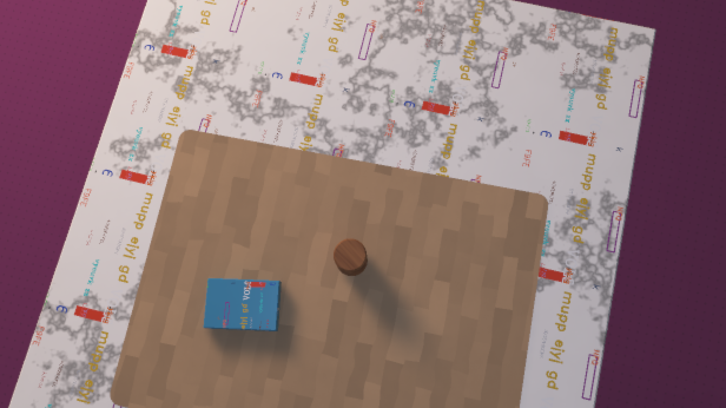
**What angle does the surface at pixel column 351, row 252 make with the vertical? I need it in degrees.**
90 deg

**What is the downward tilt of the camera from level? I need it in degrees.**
77 deg

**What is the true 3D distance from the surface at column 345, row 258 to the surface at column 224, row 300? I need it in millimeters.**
134 mm

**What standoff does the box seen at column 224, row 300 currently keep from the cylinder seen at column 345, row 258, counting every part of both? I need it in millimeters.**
60 mm

